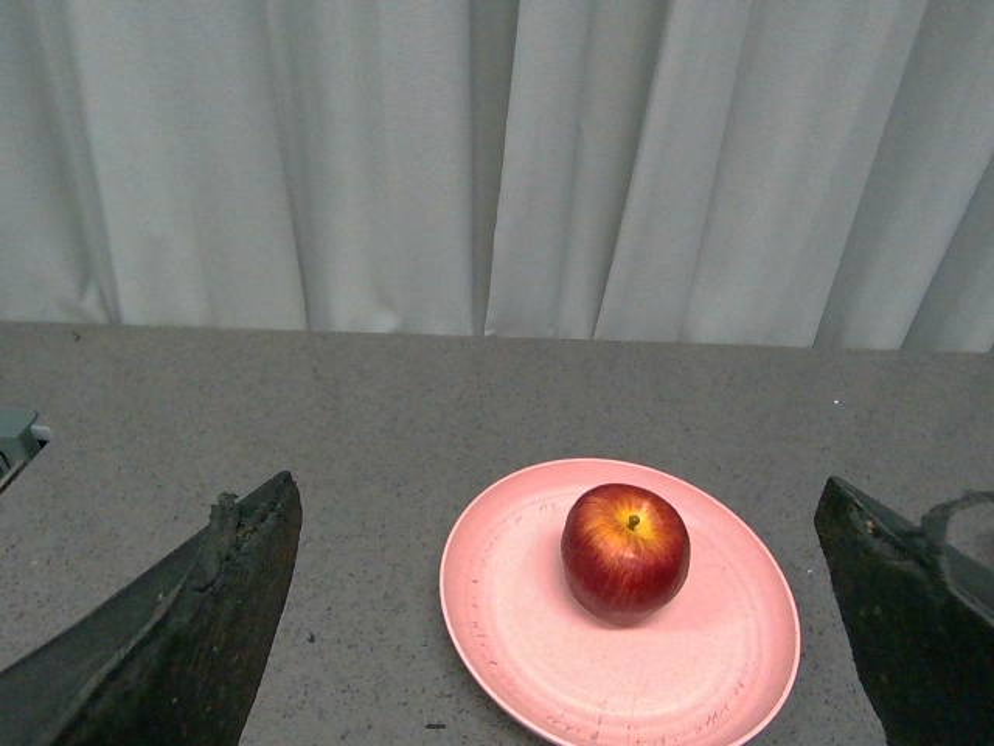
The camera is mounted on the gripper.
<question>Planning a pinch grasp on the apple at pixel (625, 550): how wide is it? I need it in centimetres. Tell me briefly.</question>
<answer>Measured across, the apple at pixel (625, 550) comes to 7.7 centimetres.</answer>
